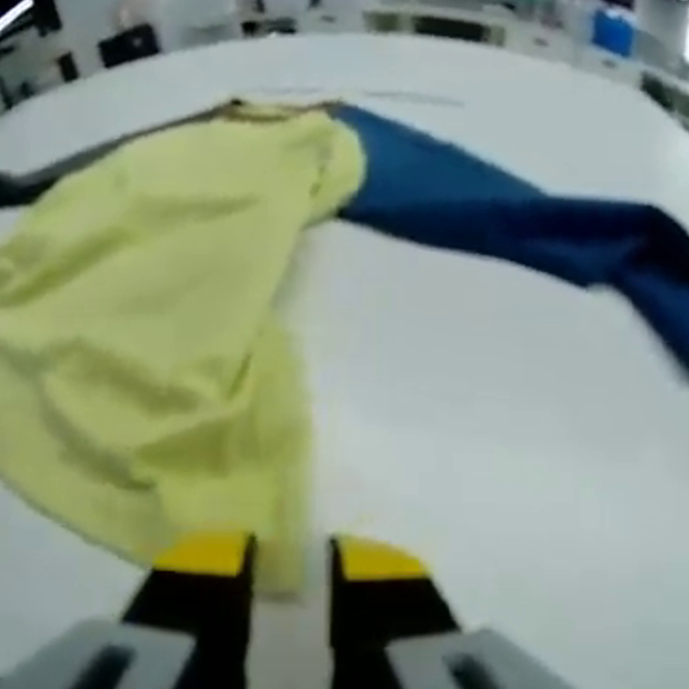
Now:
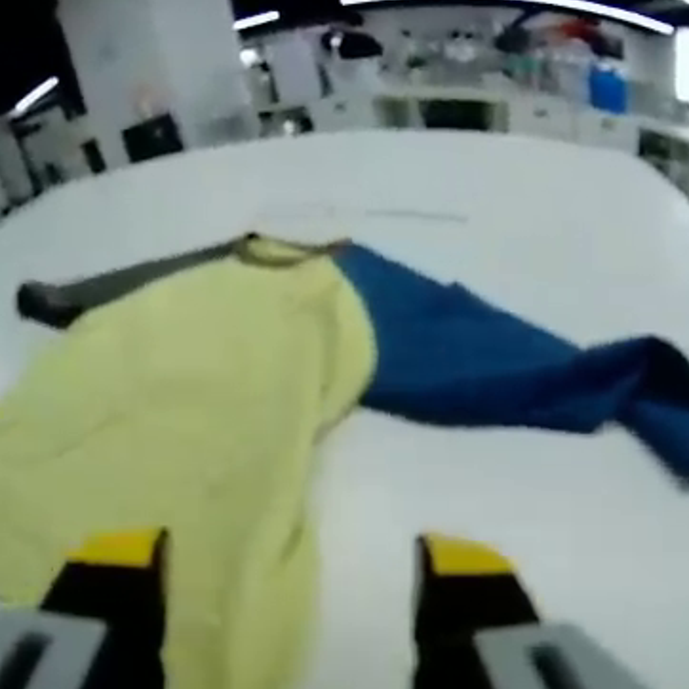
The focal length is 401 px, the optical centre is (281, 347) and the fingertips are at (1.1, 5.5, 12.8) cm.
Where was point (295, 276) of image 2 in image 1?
[283, 128]
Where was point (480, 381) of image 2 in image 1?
[470, 207]
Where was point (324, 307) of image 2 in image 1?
[312, 149]
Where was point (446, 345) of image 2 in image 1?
[437, 180]
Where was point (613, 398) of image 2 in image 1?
[610, 260]
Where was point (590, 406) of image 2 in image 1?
[585, 260]
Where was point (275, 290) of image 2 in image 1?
[260, 138]
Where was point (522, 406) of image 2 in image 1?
[513, 240]
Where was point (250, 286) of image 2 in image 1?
[234, 136]
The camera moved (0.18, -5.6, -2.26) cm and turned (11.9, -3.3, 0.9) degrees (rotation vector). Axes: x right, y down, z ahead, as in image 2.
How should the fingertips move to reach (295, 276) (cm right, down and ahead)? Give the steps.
In image 1: (283, 128)
Lens distortion: too large to triangulate
Depth ≈ 35.6 cm
Right of the camera = (x - centre x) · depth / focal length = (295 - 281) · 35.6 / 401 = 1.2 cm
Down from the camera = (y - centre y) · depth / focal length = (276 - 347) · 35.6 / 401 = -6.3 cm
From the fingertips = (right, down, depth) - fingertips = (1.2, -6.3, 35.6) - (1.1, 5.5, 12.8) = (0.1, -11.8, 22.8) cm
Would closing now pinch that exact spot? no
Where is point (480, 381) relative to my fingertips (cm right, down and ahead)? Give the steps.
In image 1: (470, 207)
Lens distortion: too large to triangulate
Depth ≈ 21.5 cm
Right of the camera ≈ 11.7 cm
Down from the camera ≈ 2.0 cm
From the fingertips = (right, down, depth) - fingertips = (11.7, 2.0, 21.5) - (1.1, 5.5, 12.8) = (10.6, -3.5, 8.7) cm
Would closing now pinch that exact spot? no
